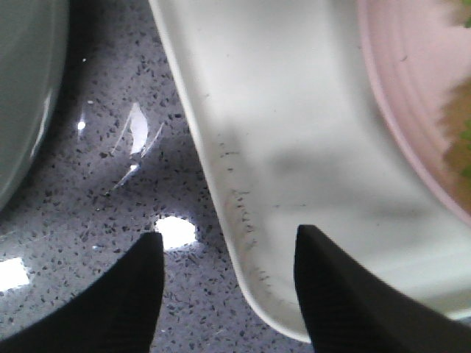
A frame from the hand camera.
How far is the pink plate near <416, 42> displaced sideways from the gripper fingers?
0.067 m to the right
Along the approach axis, how far is the pink plate near <416, 42> ahead of the jaws?
around 0.035 m
From the hand camera, give the pink plate near <416, 42>'s vertical offset from the gripper centerline.
0.064 m up
